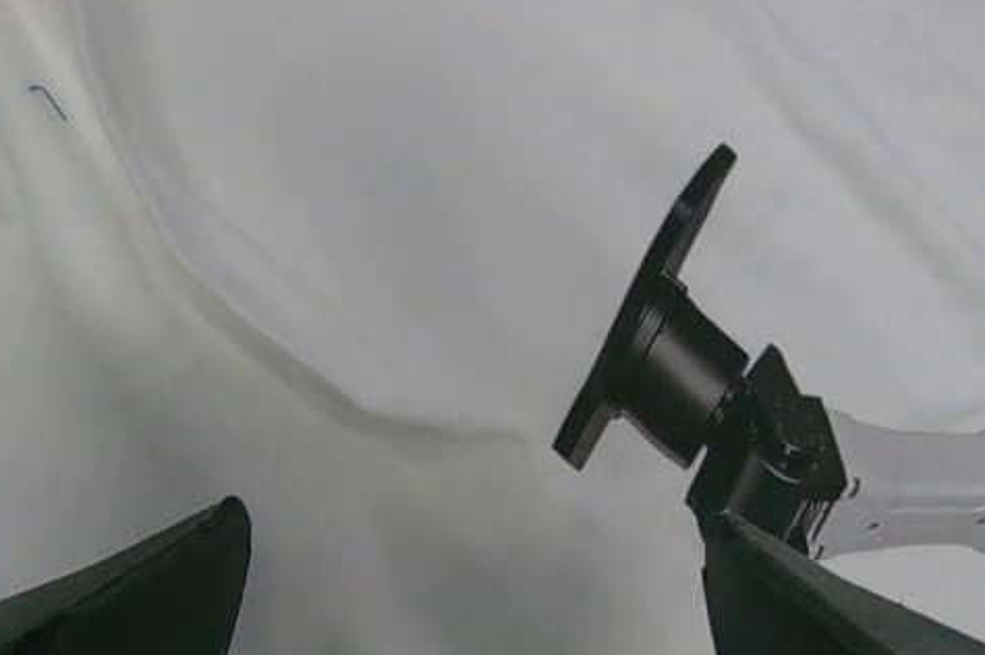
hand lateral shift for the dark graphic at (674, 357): right 2.0 inches
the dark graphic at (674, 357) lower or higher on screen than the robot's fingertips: higher
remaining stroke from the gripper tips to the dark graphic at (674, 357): 3.0 inches
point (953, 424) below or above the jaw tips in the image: above
